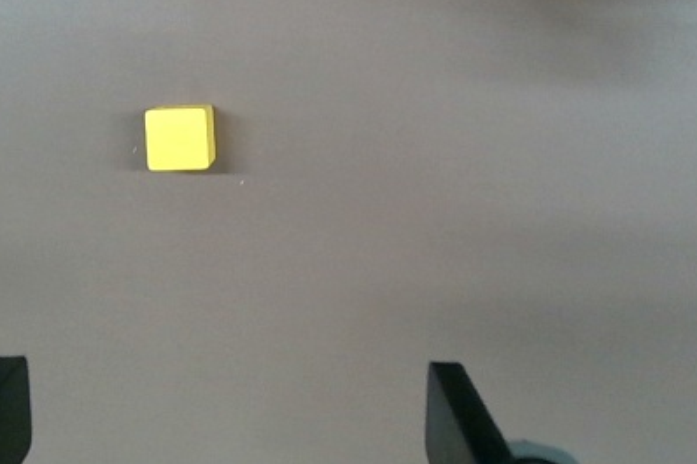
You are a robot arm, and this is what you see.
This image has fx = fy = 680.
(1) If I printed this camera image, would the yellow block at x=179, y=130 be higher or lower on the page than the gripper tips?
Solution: higher
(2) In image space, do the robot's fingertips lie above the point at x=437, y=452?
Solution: yes
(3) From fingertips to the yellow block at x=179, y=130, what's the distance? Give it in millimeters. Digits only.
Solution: 391
